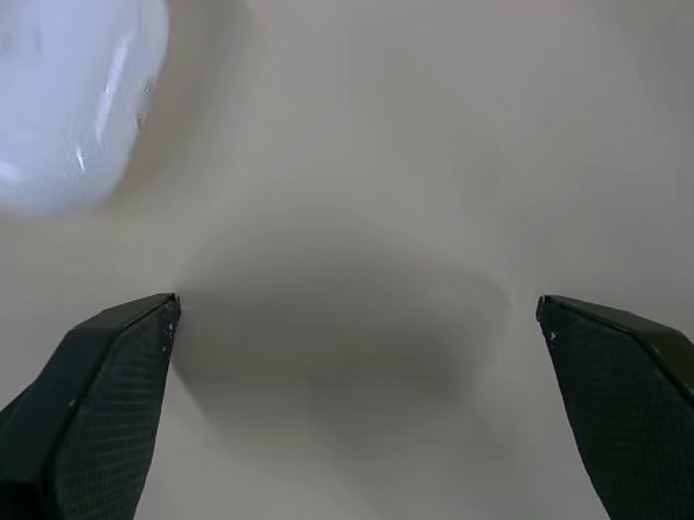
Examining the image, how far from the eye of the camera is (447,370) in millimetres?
107

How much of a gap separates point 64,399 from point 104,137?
4.3cm

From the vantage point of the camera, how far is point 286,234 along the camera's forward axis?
0.100 meters

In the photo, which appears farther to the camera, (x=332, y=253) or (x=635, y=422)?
(x=332, y=253)

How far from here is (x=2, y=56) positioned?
7.9 cm

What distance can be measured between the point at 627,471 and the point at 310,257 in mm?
61

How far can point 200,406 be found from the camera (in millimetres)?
100

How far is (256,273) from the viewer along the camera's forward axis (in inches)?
3.91

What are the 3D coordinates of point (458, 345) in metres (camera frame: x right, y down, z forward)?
(0.022, 0.017, 0.106)

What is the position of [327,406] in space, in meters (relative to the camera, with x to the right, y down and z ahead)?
(-0.004, 0.028, 0.104)

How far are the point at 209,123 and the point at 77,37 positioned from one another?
0.025 m

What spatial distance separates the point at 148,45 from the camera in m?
0.086

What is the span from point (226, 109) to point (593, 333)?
73 mm

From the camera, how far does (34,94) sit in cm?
7.9

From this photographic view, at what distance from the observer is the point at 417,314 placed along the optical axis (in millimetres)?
104

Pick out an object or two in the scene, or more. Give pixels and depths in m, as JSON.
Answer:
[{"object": "white case", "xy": [33, 67], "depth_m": 0.079}]
